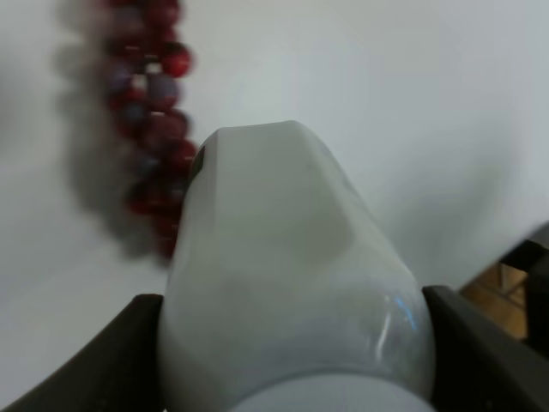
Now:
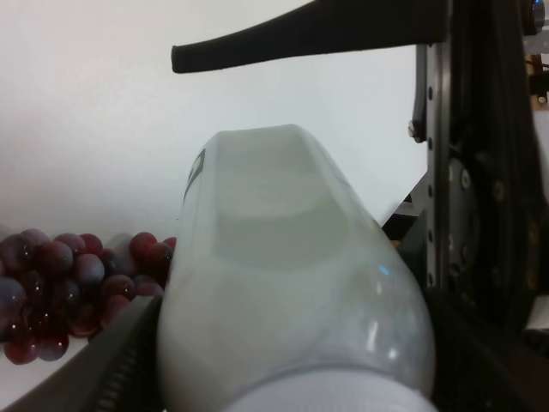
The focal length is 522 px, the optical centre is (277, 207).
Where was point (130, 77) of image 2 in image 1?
[331, 42]
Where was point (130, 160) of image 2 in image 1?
[311, 121]
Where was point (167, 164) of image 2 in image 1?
[340, 132]
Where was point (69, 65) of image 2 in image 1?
[284, 20]
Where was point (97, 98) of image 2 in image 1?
[299, 56]
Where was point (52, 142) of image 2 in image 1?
[254, 90]
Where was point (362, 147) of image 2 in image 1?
[520, 156]
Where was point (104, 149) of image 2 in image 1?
[292, 106]
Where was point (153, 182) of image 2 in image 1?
[325, 147]
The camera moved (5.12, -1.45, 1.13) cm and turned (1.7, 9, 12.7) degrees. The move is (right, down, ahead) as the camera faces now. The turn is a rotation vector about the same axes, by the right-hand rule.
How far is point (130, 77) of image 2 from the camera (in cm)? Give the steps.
In image 1: (331, 42)
Lens distortion: small
Corrected for the turn = (331, 42) rotated by (-1.7, -9, -12.7) degrees = (214, 60)
Shift in x = 214 - 130 = 84 px
Pixels from centre = 214 - 277 = -63 px
Depth = (focal length · move right - pixels from centre · move ahead) / shift = (522 · 5.12 - (-63) · 1.13) / 84 = (2672.64 - (-71.19)) / 84 = 2743.83 / 84 = 32.7 cm
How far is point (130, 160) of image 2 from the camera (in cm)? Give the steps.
In image 1: (311, 121)
Lens distortion: small
Corrected for the turn = (311, 121) rotated by (-1.7, -9, -12.7) degrees = (211, 140)
Shift in x = 211 - 130 = 81 px
Pixels from centre = 211 - 277 = -66 px
Depth = (focal length · move right - pixels from centre · move ahead) / shift = (522 · 5.12 - (-66) · 1.13) / 81 = (2672.64 - (-74.58)) / 81 = 2747.22 / 81 = 33.9 cm
